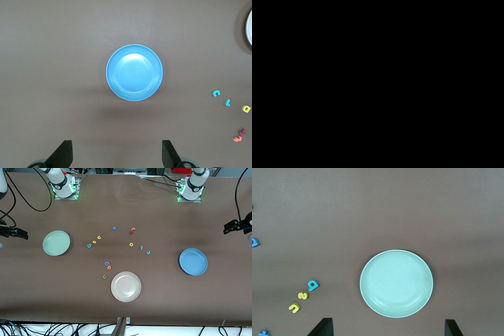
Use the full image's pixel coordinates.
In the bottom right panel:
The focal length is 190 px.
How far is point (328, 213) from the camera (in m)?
0.487
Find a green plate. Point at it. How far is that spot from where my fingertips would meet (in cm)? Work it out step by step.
Where the fingertips would meet: pixel (390, 323), depth ≈ 16.4 cm
Green plate: pixel (396, 283), depth ≈ 53.4 cm
Forward = object depth - fingertip depth = 53.4 - 16.4 = 37.0 cm
Right of the fingertips ≈ -0.7 cm
Down from the fingertips ≈ 2.3 cm
Total distance = √(forward² + right² + down²) = √(37.0² + (-0.7)² + 2.3²) = 37.1 cm
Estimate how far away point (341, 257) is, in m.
0.516
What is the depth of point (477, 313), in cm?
56.4
